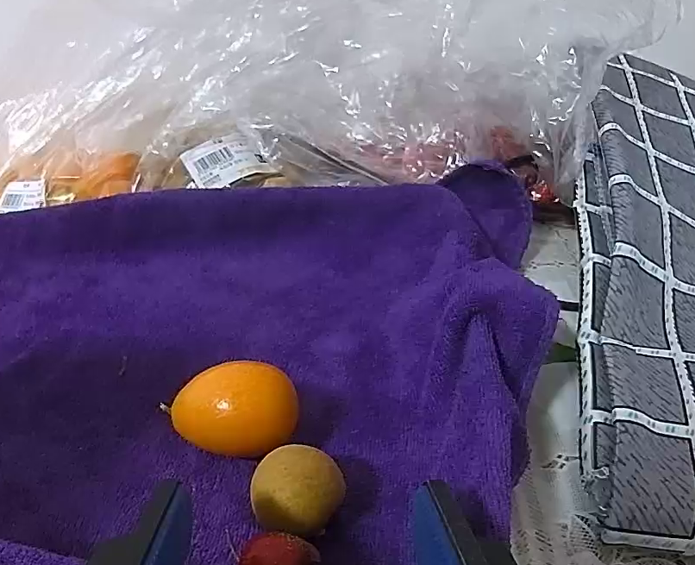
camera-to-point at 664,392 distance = 15.9 cm
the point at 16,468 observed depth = 16.2 cm
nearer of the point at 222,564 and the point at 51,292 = the point at 222,564
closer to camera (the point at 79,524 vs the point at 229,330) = the point at 79,524
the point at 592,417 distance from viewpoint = 15.8 cm
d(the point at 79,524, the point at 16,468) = 4.2 cm
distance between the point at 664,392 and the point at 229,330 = 17.6 cm
